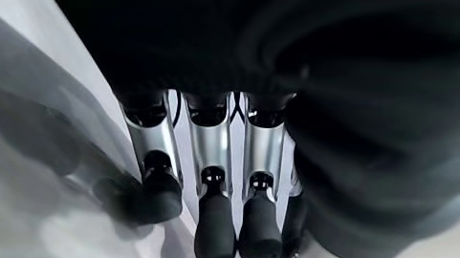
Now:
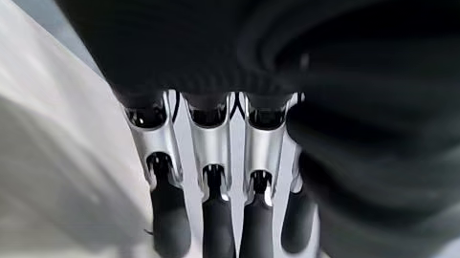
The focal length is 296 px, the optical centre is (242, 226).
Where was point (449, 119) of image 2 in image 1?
on the gripper
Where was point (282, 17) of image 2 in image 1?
on the gripper
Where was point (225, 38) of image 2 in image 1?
on the gripper
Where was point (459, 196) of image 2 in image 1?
on the gripper
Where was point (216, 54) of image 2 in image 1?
on the gripper
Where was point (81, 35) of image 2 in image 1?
on the gripper
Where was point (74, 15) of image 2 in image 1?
on the gripper
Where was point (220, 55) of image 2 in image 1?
on the gripper
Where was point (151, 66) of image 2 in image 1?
on the gripper
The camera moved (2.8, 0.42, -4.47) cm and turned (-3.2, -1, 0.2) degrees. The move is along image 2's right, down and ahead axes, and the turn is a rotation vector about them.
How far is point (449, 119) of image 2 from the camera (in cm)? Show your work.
Same point in image 1: it moves with the camera, so can't triangulate
Estimated depth ~ 5.0 cm
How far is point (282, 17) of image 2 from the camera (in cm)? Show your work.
Same point in image 1: it moves with the camera, so can't triangulate
Estimated depth ~ 5.4 cm
